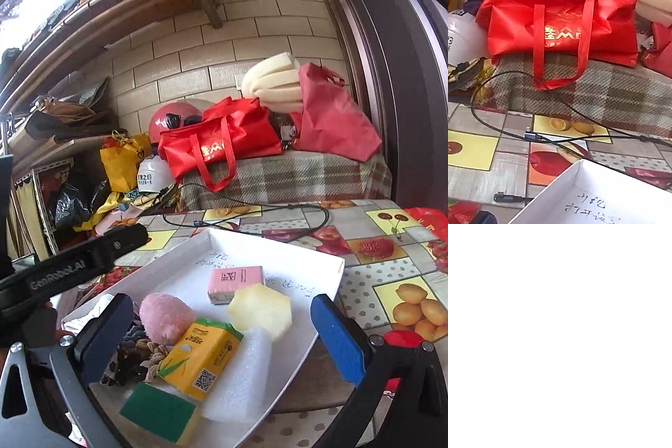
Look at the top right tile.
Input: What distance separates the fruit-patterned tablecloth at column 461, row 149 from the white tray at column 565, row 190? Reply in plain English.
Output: Somewhere around 17.5 cm.
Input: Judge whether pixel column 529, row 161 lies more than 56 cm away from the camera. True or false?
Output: false
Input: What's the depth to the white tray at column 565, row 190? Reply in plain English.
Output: The depth is 29.0 cm.
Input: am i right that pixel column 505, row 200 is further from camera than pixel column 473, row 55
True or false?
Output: false
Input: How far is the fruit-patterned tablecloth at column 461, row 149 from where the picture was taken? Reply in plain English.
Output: I'd estimate 36.3 cm.
